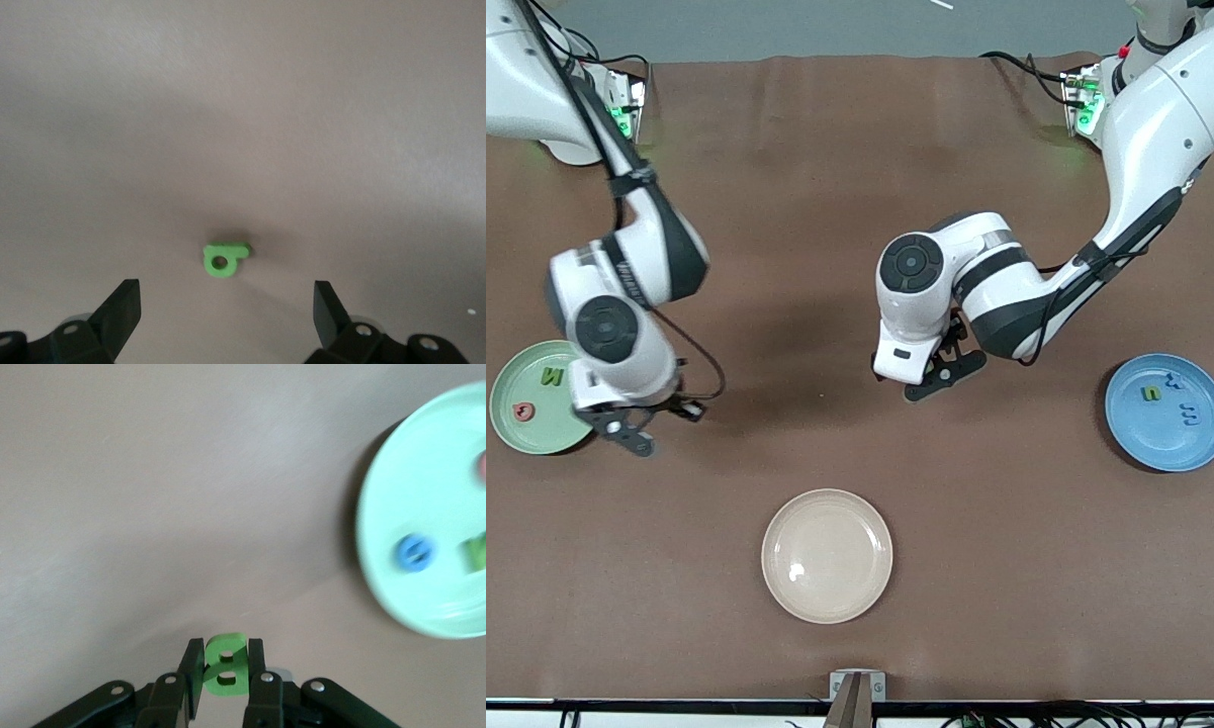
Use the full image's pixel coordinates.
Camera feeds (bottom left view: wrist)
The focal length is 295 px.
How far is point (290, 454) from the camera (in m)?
0.234
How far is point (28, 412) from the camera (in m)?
0.208
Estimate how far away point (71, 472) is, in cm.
21.7
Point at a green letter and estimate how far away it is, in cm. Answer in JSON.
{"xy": [224, 665], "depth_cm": 14.8}
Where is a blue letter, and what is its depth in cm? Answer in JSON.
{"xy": [414, 553], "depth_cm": 24.8}
